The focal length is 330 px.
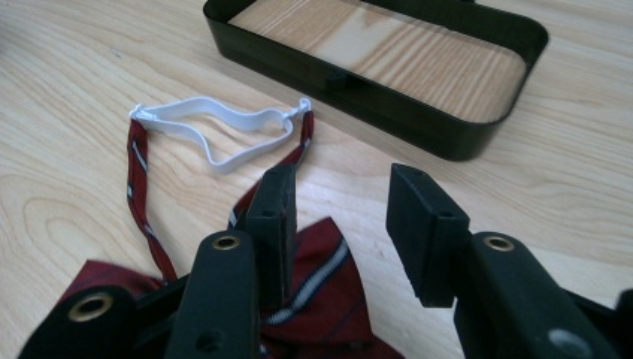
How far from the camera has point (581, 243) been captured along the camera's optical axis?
146 millimetres

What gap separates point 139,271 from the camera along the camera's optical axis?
0.492ft

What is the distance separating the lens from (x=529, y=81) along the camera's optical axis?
0.661 ft

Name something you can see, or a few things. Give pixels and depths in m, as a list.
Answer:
- red cloth [321, 298]: 0.127 m
- tray [417, 112]: 0.159 m

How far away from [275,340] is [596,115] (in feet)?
0.69

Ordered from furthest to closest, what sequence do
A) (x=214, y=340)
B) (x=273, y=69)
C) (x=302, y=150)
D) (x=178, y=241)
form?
(x=273, y=69) > (x=302, y=150) > (x=178, y=241) > (x=214, y=340)

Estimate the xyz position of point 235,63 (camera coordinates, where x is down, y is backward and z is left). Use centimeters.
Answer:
(-8.1, -22.7, 5.7)

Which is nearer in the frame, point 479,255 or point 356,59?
point 479,255

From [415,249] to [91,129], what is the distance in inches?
8.22

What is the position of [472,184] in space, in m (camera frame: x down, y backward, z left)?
(0.003, -0.165, -0.080)

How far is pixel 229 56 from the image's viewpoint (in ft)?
0.74

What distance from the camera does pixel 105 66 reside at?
0.23 m

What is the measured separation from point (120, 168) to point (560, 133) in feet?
0.81

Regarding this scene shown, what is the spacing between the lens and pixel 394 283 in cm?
14.1

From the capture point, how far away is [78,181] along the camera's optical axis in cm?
18.0

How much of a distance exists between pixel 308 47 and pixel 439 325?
0.18 metres

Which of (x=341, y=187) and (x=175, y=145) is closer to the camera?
(x=341, y=187)

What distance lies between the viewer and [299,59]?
185 mm
